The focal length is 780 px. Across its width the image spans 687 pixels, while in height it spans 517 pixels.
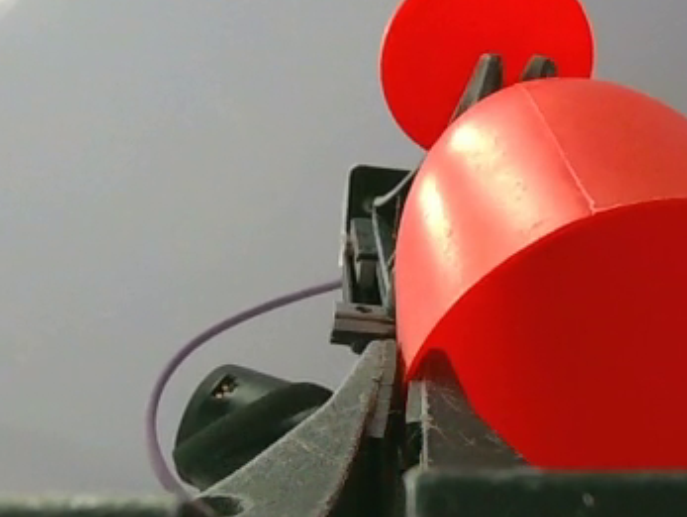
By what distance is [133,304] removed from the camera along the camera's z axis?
0.783 m

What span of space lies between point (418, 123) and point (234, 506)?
206 mm

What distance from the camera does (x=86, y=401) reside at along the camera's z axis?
794mm

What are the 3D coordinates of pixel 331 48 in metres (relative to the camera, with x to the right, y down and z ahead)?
(-0.010, -0.200, 0.753)

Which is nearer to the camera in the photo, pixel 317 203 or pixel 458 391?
pixel 458 391

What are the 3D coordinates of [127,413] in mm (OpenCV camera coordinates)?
(-209, 152, 793)

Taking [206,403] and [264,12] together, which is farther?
[264,12]

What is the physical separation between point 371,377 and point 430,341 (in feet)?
0.038

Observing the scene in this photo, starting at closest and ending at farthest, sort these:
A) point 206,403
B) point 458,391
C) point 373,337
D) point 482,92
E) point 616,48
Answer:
point 458,391 → point 482,92 → point 373,337 → point 206,403 → point 616,48

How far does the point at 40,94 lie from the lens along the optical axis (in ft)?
2.533

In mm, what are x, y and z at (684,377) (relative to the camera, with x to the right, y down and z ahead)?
(67, 23, 145)

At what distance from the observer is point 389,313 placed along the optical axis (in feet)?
0.838

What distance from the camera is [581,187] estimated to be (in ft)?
0.403

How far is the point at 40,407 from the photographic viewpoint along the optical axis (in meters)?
0.798

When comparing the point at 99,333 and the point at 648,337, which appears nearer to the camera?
the point at 648,337

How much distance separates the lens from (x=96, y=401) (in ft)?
2.604

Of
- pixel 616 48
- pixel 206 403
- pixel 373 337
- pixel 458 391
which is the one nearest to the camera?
pixel 458 391

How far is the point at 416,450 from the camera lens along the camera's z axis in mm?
96

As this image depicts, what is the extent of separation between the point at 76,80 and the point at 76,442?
1.149 ft

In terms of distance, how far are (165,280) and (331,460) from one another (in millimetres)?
708

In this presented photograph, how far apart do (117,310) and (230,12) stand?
0.304 m

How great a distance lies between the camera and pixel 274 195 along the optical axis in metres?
0.768

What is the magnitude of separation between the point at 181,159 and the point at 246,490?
2.330ft
